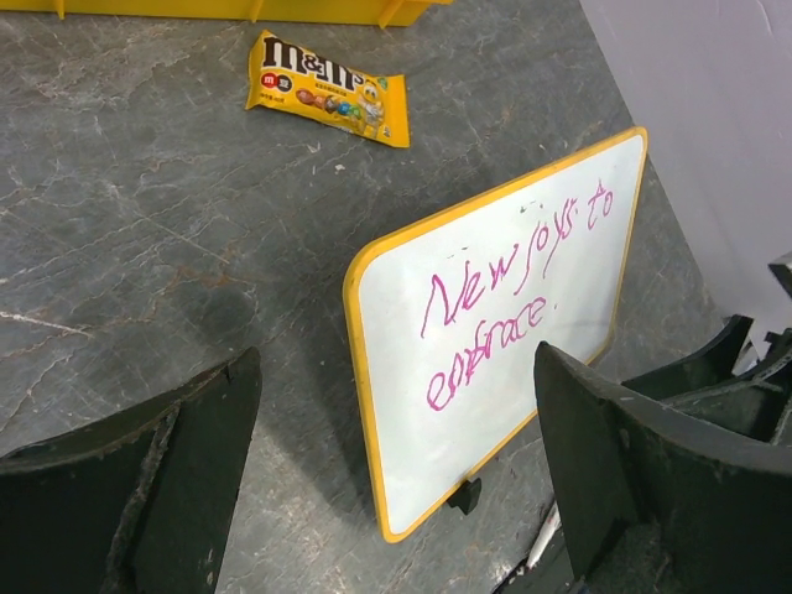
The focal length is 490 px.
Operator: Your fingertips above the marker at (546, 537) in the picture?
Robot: yes
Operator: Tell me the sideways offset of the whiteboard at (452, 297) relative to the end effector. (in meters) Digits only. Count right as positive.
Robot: 0.029
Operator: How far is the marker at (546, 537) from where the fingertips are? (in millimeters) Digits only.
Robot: 339
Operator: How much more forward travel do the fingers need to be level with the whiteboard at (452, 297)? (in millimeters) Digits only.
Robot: 89
